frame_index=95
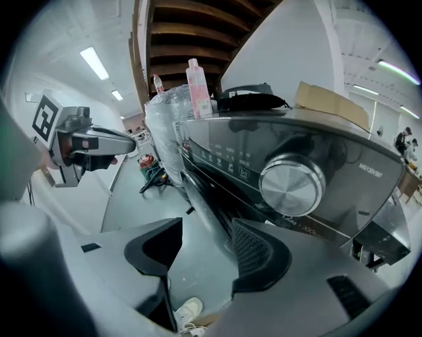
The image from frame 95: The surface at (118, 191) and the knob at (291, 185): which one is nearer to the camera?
The knob at (291, 185)

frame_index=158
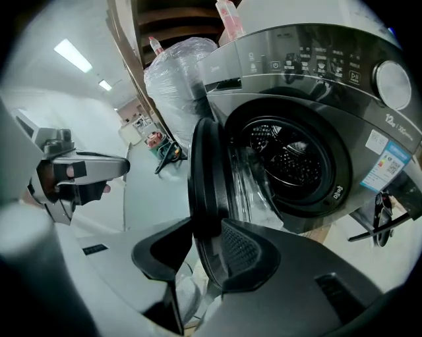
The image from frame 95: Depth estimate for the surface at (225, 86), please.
60 inches

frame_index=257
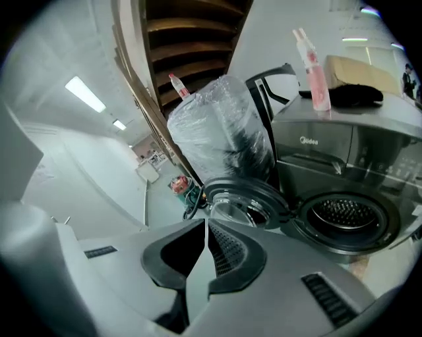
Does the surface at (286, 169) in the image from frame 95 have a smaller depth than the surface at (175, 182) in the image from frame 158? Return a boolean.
True

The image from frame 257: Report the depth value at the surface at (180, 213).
55 inches

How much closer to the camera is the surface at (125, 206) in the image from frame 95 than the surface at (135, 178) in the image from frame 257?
57 inches

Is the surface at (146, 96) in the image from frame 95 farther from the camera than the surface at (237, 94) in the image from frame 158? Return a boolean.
True

